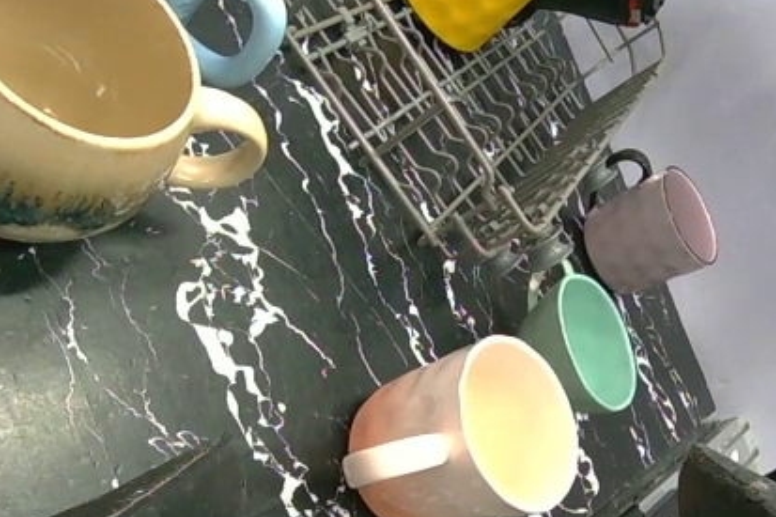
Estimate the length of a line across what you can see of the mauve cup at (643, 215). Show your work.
True size ~ 10.5 cm
Endpoints: (586, 236), (699, 196)
Apparent size = sqrt((699 - 586)**2 + (236 - 196)**2) = 120 px
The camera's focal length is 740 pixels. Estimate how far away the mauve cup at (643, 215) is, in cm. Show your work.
Depth = focal length * true size / apparent size = 740 * 10.5 / 120 = 64.8 cm
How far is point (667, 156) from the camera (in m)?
0.760
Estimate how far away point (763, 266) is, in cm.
73.0
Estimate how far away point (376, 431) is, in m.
0.358
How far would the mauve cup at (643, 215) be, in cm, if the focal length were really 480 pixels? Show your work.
Depth = focal length * true size / apparent size = 480 * 10.5 / 120 = 42.0 cm
